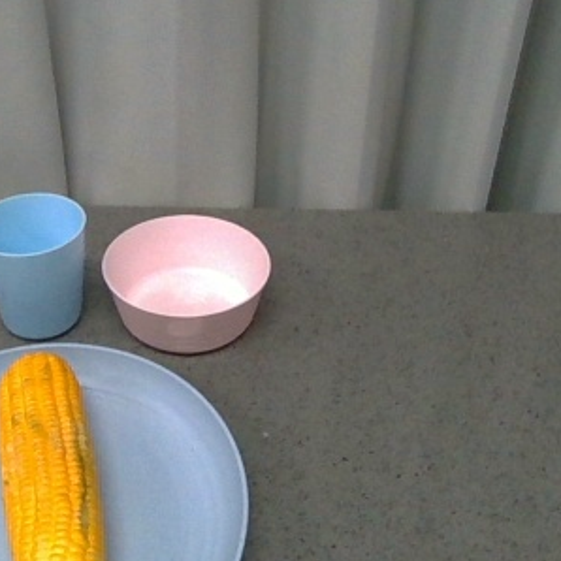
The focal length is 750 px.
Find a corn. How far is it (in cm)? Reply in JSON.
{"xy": [46, 486], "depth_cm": 36.9}
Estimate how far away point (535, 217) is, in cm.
66.3
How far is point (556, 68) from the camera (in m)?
0.634
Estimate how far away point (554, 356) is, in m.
0.513
